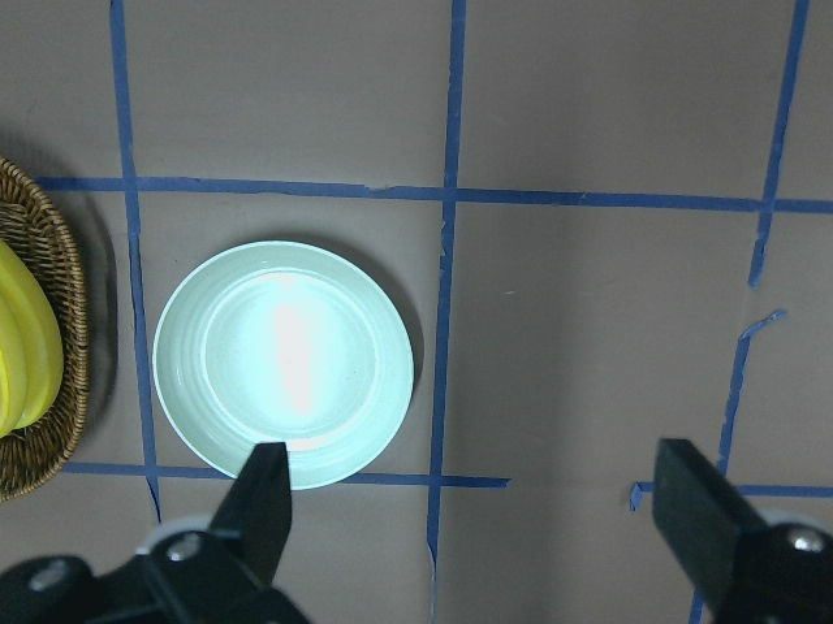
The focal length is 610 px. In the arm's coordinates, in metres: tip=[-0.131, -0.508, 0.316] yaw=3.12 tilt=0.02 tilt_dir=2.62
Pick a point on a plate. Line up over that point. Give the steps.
Plate: at (281, 345)
Spot straight below the gripper: (443, 271)
Error right in the picture ≈ -0.128 m
Error up in the picture ≈ -0.055 m
Picture right, in the arm's axes = (cos(yaw), sin(yaw)) = (cos(3.12), sin(3.12)) = (-1.000, 0.022)
Picture up, in the arm's axes = (-sin(yaw), cos(yaw)) = (-0.022, -1.000)
Move = error right * picture right + error up * picture up = -0.128 * (-1.000, 0.022) + (-0.055) * (-0.022, -1.000) = (0.129, 0.052) m
Target = tip + move = (-0.131, -0.508) + (0.129, 0.052) = (-0.002, -0.456) m
Distance to move = sqrt(0.129^2 + 0.052^2) = 0.139 m
Lined up before the move (within 0.02 m)? 0.139 >= 0.02, so no
